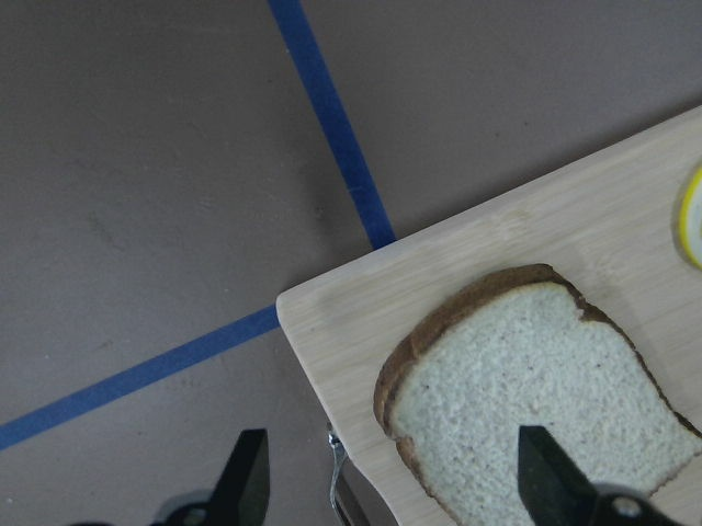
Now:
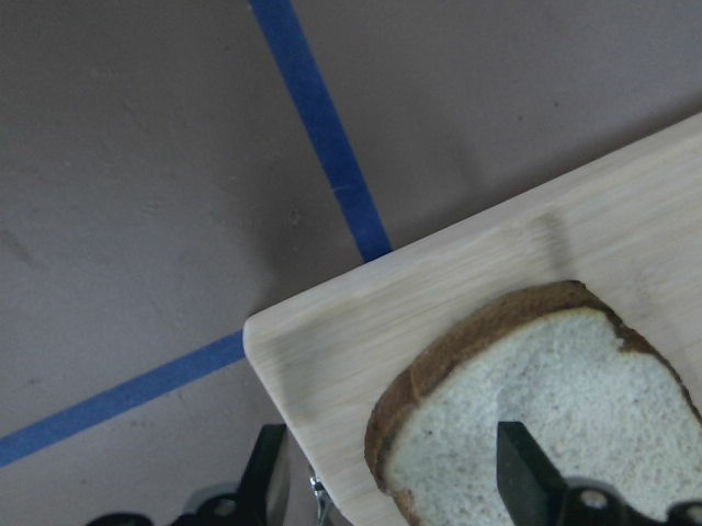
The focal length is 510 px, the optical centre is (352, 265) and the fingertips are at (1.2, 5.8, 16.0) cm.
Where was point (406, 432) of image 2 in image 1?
[408, 385]
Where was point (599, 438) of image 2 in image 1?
[569, 398]
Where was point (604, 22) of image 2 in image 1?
[562, 59]
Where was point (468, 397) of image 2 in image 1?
[458, 356]
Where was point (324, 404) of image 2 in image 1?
[341, 364]
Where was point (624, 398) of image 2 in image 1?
[588, 362]
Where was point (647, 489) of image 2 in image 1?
[615, 447]
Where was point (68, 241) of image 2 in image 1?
[142, 228]
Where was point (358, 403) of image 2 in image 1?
[368, 364]
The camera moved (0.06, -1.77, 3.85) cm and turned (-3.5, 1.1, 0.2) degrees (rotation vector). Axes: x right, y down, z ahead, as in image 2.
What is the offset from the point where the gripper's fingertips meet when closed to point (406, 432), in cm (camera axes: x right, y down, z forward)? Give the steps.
In image 1: (408, 385)
Lens distortion: small
Without the rotation = (408, 385) rotated by (3.5, -1.1, -0.2) degrees = (398, 352)
Shift in y = 352 - 432 = -80 px
Pixels from centre = 352 - 265 = 87 px
Depth = (focal length · move down - pixels from centre · move ahead) / shift = (510 · (-1.77) - 87 · 3.85) / (-80) = (-902.7 - 334.95) / (-80) = -1237.65 / (-80) = 15.5 cm
Right of the camera = (x - centre x) · depth / focal length = (406 - 352) · 15.5 / 510 = 1.6 cm
Down from the camera = (y - centre y) · depth / focal length = (432 - 265) · 15.5 / 510 = 5.1 cm
Offset = (right, down, depth) - fingertips = (1.6, 5.1, 15.5) - (1.2, 5.8, 16.0) = (0.4, -0.7, -0.5) cm
If I closed now, would that point be between the fingertips? yes
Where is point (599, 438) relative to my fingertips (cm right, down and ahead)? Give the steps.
In image 1: (569, 398)
Lens distortion: small
Without the rotation = (569, 398) rotated by (3.5, -1.1, -0.2) degrees = (555, 364)
Shift in y = 364 - 438 = -74 px
Pixels from centre = 364 - 265 = 99 px
Depth = (focal length · move down - pixels from centre · move ahead) / shift = (510 · (-1.77) - 99 · 3.85) / (-74) = (-902.7 - 381.15) / (-74) = -1283.85 / (-74) = 17.3 cm
Right of the camera = (x - centre x) · depth / focal length = (599 - 352) · 17.3 / 510 = 8.4 cm
Down from the camera = (y - centre y) · depth / focal length = (438 - 265) · 17.3 / 510 = 5.9 cm
Offset = (right, down, depth) - fingertips = (8.4, 5.9, 17.3) - (1.2, 5.8, 16.0) = (7.2, 0.1, 1.3) cm
If I closed now, would that point be between the fingertips? no
